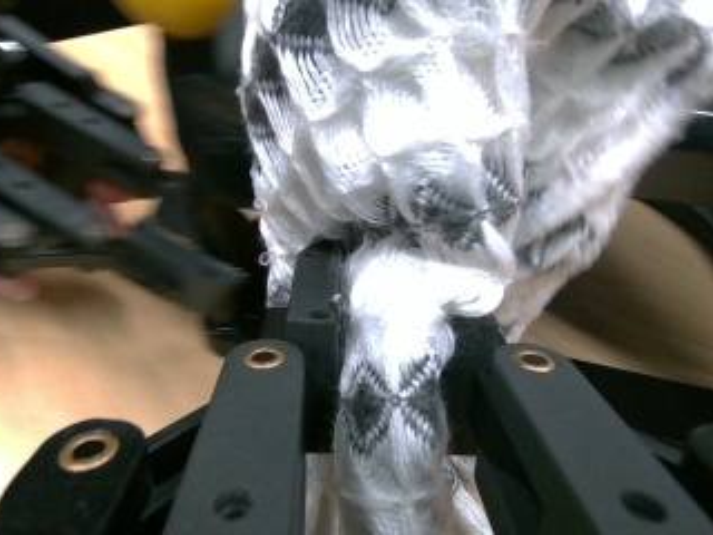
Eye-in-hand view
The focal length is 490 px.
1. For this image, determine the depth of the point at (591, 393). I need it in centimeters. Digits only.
6.8
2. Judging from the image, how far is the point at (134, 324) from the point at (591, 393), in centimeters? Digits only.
18.0
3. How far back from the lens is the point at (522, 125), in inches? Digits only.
3.1
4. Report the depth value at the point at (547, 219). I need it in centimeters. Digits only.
9.3
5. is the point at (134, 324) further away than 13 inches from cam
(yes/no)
no
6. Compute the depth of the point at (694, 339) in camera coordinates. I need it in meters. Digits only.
0.215
